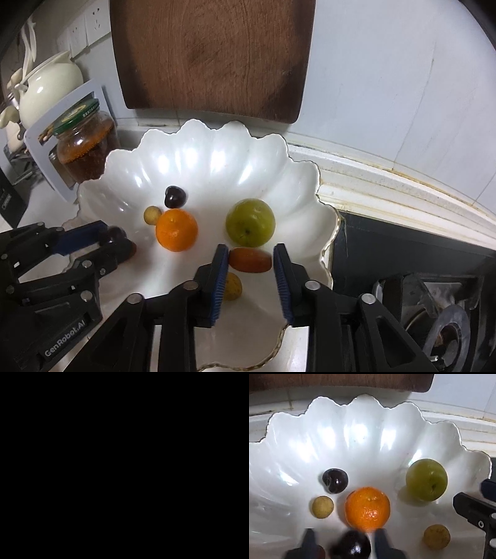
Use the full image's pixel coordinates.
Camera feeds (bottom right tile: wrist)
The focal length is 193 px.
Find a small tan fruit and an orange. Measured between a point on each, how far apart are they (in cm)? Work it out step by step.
Small tan fruit: pixel (322, 507), depth ≈ 19.1 cm
Orange: pixel (368, 508), depth ≈ 17.2 cm
Offset in the image plane ≈ 4.3 cm
Depth offset = 19.1 - 17.2 = 1.9 cm
Straight-line distance = √(offset in the image plane² + depth offset²) = √(4.3² + 1.9²) = 4.7 cm
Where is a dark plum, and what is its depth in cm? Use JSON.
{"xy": [351, 548], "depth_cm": 10.6}
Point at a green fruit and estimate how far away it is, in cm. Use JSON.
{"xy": [426, 484], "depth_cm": 18.8}
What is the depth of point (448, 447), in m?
0.220
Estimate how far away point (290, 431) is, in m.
0.216
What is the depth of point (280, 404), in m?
0.255
